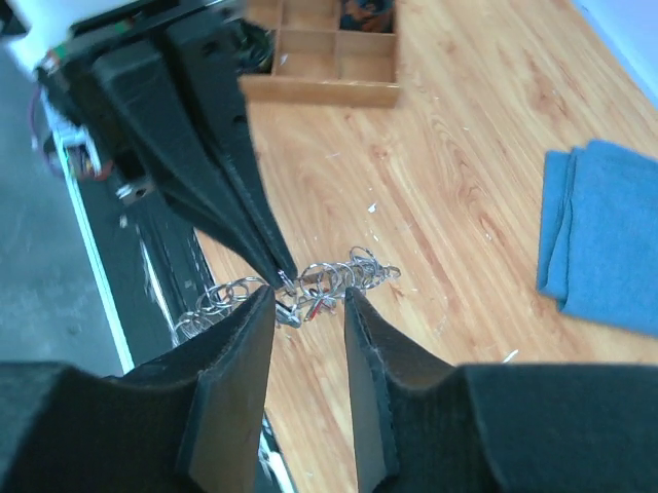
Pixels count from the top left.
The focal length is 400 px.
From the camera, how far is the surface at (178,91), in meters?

The depth is 0.158 m.

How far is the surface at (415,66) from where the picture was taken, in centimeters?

Estimated at 60.8 cm.

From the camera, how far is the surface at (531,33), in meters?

Approximately 0.637 m.

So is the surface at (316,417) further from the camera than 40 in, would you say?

no

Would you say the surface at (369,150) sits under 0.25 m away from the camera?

no

